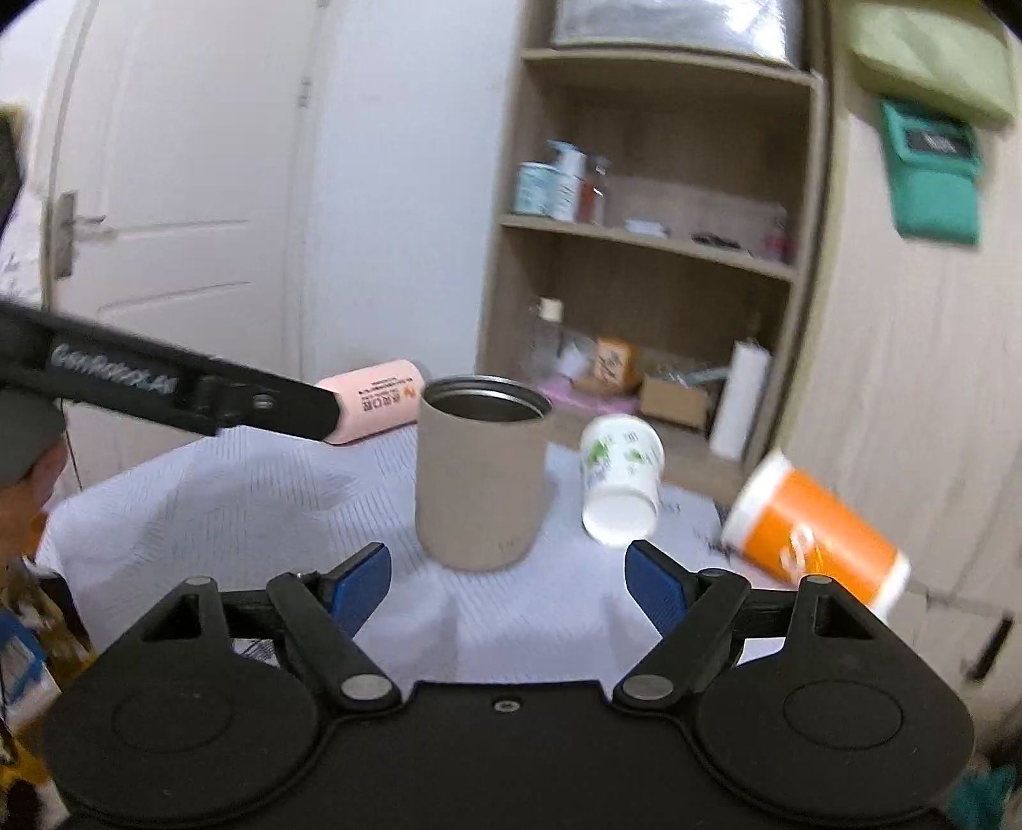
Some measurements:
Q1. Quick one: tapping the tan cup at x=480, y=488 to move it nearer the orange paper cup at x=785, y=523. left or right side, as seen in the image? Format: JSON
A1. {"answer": "left"}

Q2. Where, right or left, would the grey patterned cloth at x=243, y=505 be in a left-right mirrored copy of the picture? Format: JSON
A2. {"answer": "right"}

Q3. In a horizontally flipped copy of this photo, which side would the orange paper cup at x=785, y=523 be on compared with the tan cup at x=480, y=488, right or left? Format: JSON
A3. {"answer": "left"}

